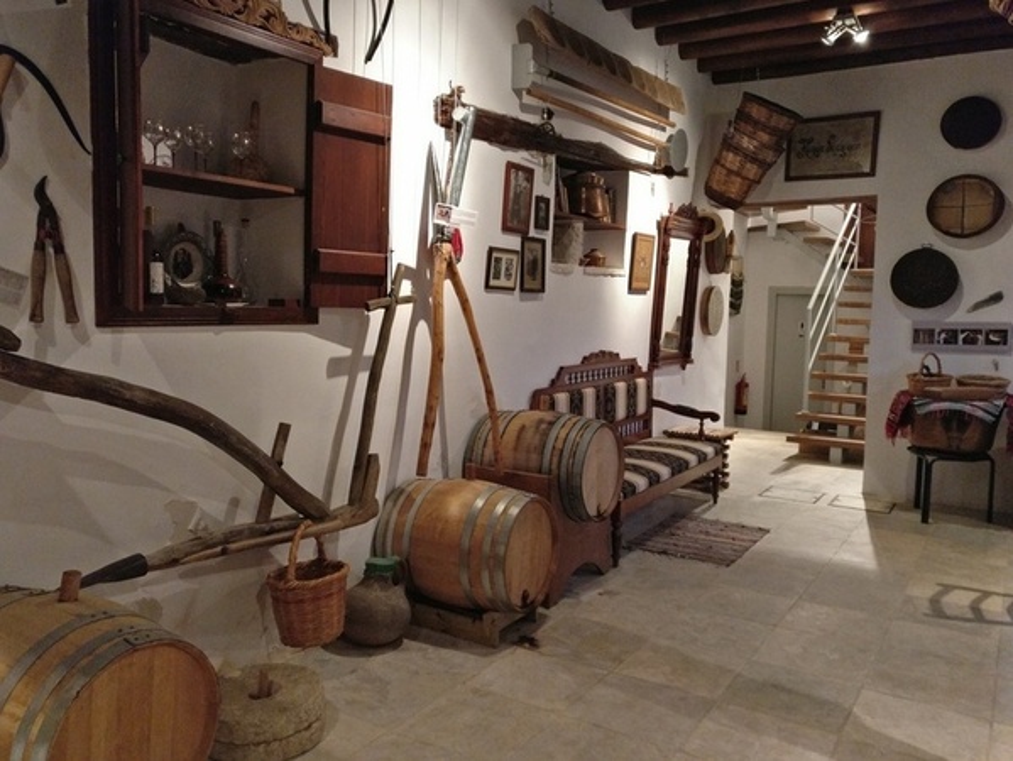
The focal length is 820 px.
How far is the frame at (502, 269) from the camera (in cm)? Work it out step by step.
Edges: (502, 247), (502, 291)
Actual size ≈ 23.4 cm
Size in pixels = 291 − 247 = 44 px
Depth = focal length × actual size / size in pixels = 820 × 23.4 / 44 = 436.1 cm
